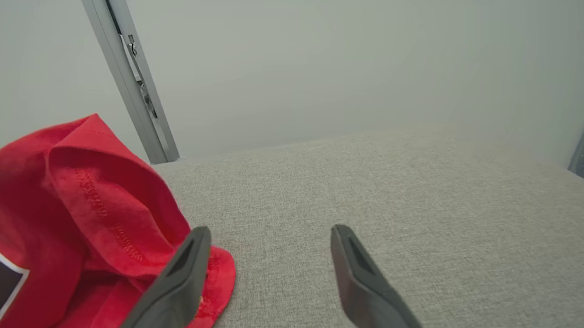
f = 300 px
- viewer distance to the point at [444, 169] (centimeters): 30.2
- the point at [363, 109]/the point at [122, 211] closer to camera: point at [122, 211]
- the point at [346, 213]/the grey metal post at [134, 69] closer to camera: point at [346, 213]
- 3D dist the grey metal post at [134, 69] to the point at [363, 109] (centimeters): 48.3
